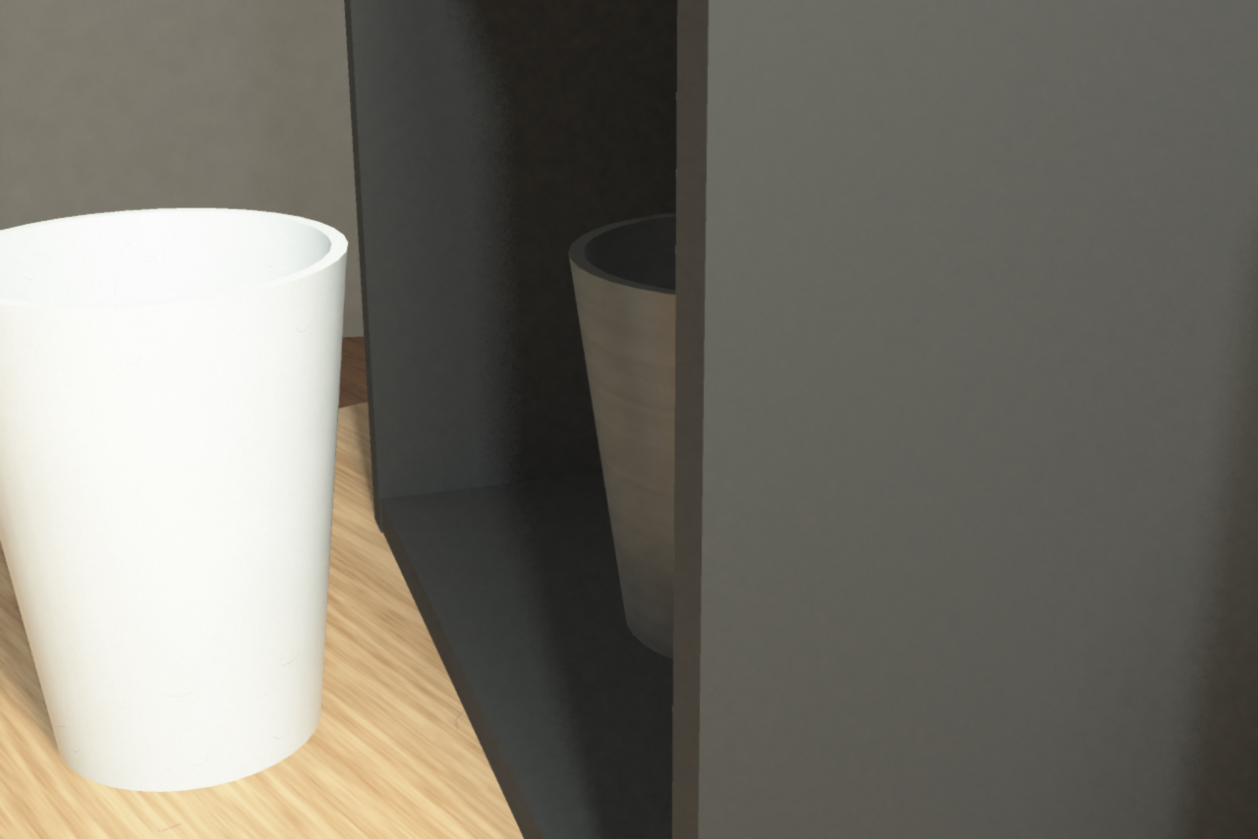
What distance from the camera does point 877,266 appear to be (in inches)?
7.29

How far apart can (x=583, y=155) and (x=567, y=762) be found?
0.168 m

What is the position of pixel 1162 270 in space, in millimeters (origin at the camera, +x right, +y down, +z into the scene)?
(62, -17, 197)

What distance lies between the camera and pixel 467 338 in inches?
16.72

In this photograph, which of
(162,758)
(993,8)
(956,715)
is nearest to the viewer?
(993,8)

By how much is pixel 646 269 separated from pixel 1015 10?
191mm

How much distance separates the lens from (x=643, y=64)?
0.416 metres

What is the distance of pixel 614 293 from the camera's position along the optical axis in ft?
1.045

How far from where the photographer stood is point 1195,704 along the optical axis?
8.68 inches

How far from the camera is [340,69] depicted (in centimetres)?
352.0

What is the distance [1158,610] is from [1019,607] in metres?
0.020

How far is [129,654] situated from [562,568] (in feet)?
0.375

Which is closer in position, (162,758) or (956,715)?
(956,715)

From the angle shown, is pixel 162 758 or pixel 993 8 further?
pixel 162 758

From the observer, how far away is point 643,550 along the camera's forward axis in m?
0.342

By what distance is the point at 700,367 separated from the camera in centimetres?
18.4

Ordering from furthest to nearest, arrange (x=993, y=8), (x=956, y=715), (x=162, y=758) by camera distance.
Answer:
(x=162, y=758)
(x=956, y=715)
(x=993, y=8)

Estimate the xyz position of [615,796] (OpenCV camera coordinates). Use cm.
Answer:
(-0.2, 6.7, 30.1)

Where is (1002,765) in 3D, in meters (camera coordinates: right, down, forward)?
(0.047, 0.044, 0.214)

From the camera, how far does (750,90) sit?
17.4 cm

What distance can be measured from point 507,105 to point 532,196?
2.4 centimetres

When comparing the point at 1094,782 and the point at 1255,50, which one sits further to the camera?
the point at 1094,782

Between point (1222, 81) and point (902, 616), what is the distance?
0.072 meters
